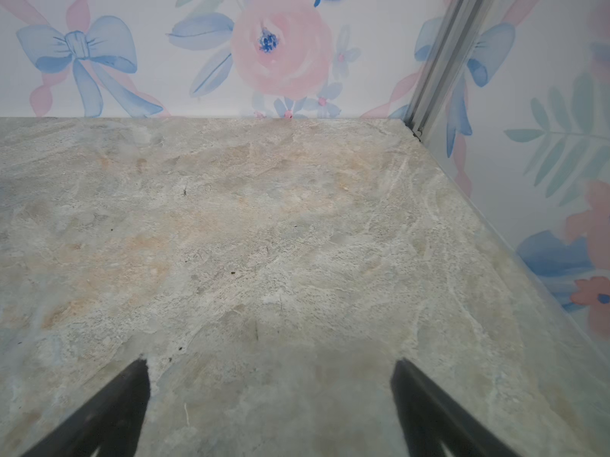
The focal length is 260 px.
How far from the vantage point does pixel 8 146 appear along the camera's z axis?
0.899 ft

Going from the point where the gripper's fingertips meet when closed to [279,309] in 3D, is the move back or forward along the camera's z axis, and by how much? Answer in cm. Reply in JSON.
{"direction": "forward", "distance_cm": 10.0}

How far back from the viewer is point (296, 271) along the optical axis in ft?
0.71

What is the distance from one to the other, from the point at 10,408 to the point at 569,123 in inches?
19.04

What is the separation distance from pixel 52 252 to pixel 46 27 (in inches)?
11.05

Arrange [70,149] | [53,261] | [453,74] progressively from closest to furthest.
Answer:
[53,261] < [70,149] < [453,74]

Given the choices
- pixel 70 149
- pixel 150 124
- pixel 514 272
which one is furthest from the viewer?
pixel 150 124

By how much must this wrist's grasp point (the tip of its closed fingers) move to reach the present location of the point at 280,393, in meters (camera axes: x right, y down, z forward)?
(-0.003, 0.046, 0.065)

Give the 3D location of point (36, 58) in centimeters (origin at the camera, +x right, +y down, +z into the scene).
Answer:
(-34.4, -20.6, 28.8)

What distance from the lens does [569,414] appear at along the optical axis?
179 mm

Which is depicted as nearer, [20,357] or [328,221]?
[20,357]

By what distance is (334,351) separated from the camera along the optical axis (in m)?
0.18

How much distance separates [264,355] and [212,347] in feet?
0.12

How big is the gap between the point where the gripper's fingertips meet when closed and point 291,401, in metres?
0.08

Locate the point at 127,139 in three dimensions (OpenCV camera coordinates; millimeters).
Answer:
(-234, -109, 310)

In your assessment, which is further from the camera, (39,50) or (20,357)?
(39,50)

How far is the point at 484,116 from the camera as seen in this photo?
1.179 ft

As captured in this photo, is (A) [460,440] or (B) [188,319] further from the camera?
(B) [188,319]

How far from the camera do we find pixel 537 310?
22.4 cm

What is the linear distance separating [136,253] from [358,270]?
0.19 meters

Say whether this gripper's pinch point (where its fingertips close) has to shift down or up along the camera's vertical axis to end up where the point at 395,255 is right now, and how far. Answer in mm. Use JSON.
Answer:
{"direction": "up", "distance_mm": 27}

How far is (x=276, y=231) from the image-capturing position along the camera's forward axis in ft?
0.79

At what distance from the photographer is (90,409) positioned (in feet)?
0.21

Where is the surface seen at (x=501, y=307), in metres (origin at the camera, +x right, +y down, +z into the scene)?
(0.151, 0.058, 0.221)

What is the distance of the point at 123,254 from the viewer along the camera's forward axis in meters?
0.20

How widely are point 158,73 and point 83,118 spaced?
12.7cm

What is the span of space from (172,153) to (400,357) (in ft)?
1.01
